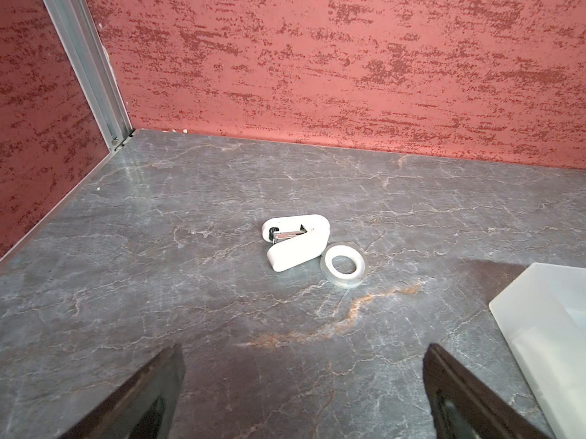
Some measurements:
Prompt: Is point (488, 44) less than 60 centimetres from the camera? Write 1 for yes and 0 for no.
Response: 1

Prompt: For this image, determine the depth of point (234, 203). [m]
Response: 0.302 metres.

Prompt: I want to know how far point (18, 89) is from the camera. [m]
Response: 0.286 metres.

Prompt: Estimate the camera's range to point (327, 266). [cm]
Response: 24.0 centimetres.

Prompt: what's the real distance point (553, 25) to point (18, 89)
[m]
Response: 0.684 metres.

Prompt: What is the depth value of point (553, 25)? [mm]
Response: 329 millimetres.

